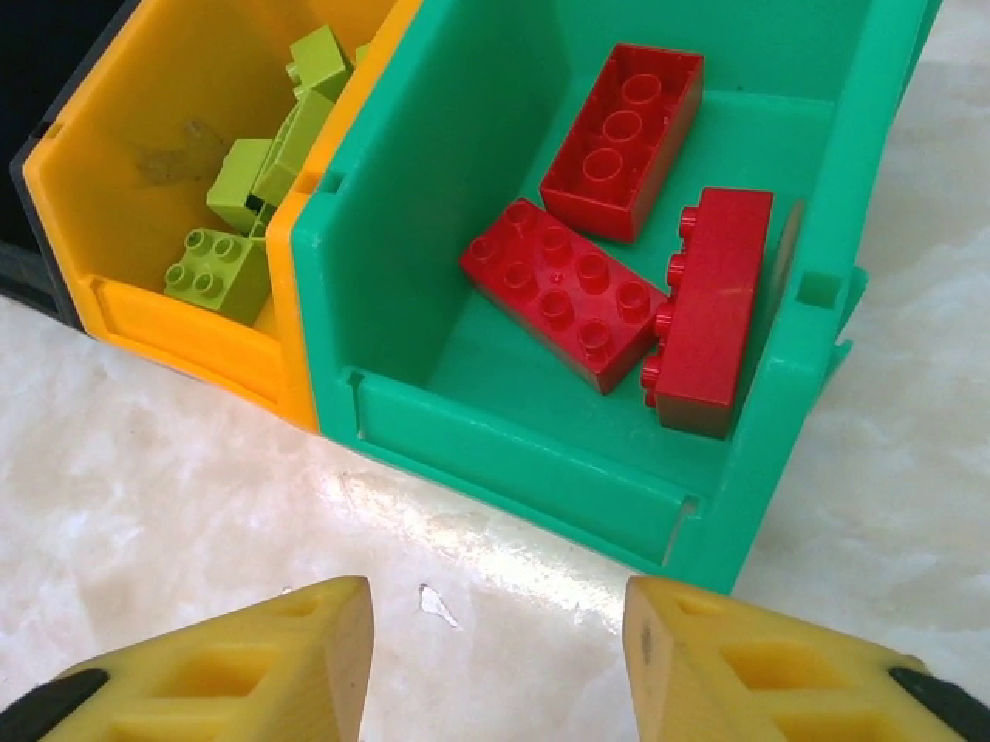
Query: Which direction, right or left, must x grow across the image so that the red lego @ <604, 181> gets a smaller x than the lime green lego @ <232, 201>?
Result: left
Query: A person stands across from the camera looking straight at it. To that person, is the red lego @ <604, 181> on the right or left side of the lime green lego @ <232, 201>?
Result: left
